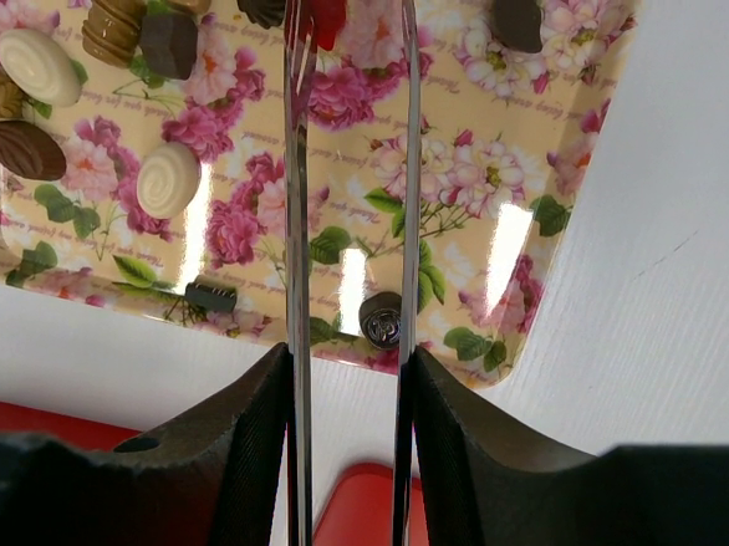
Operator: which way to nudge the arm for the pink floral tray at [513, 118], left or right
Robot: right
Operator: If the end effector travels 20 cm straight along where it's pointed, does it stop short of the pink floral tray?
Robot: no
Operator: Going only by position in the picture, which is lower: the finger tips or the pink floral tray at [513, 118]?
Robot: the finger tips
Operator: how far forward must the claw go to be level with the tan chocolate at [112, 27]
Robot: roughly 14.2 cm
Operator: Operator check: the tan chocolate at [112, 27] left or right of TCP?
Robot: left
